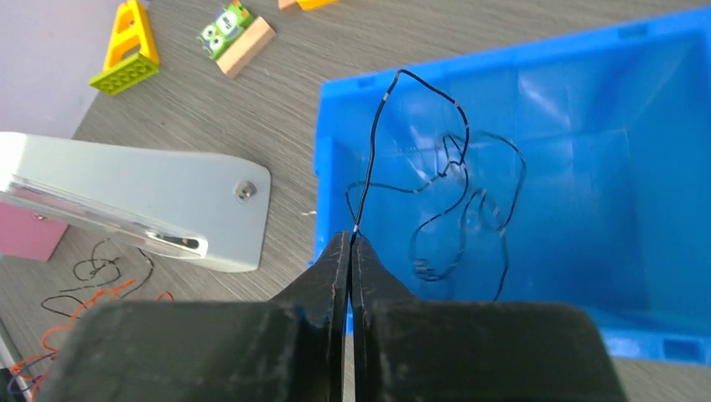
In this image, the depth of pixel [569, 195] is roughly 263 millimetres.
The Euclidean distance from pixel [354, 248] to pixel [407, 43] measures 280 millimetres.
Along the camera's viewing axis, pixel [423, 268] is 293 millimetres out.
